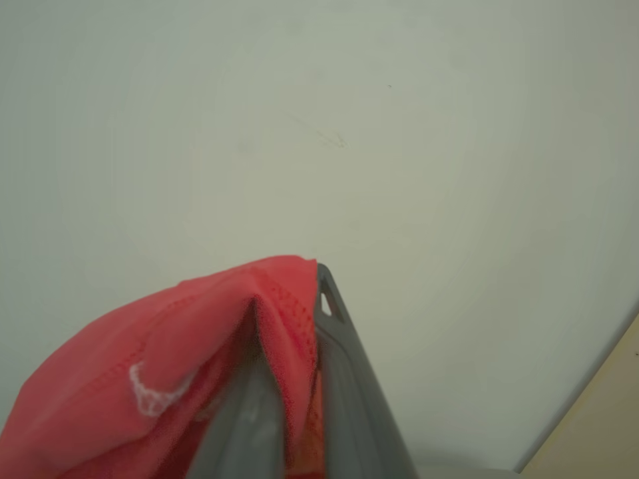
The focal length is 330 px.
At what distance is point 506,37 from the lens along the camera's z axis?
383mm

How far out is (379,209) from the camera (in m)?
0.475

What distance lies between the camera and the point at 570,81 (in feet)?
1.355

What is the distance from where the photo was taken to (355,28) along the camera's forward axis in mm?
369

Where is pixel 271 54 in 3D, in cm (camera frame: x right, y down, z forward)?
(-5.7, -21.9, 39.7)

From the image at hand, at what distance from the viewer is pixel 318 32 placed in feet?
1.222

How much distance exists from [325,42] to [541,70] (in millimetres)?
268

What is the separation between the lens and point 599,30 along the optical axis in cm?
38.6

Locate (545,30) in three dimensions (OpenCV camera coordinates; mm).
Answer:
(265, -246, 384)

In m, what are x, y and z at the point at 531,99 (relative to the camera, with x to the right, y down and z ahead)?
(0.268, -0.178, 0.416)

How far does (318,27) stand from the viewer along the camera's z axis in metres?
0.370

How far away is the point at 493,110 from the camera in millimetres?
414

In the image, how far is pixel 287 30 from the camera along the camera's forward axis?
367mm
